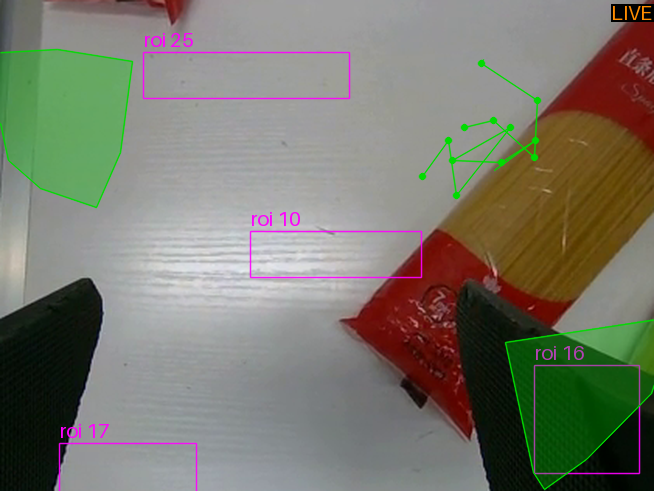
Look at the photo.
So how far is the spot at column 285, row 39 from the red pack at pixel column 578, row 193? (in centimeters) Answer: Approx. 19.1 cm
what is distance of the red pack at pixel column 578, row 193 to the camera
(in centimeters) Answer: Approx. 33.7 cm
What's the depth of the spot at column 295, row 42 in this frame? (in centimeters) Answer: Approx. 36.5 cm
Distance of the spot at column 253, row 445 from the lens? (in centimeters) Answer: Approx. 34.2 cm
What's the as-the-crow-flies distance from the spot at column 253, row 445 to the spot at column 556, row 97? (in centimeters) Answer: Approx. 26.6 cm
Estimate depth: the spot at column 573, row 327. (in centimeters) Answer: Approx. 35.6 cm
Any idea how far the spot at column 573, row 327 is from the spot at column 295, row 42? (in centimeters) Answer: Approx. 23.3 cm
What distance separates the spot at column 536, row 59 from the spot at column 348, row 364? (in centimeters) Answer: Approx. 21.4 cm
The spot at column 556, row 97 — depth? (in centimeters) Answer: Approx. 36.1 cm
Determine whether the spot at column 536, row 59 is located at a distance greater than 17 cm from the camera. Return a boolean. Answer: True
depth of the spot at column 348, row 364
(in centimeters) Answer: Approx. 34.8 cm
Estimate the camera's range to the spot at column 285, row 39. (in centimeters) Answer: Approx. 36.5 cm
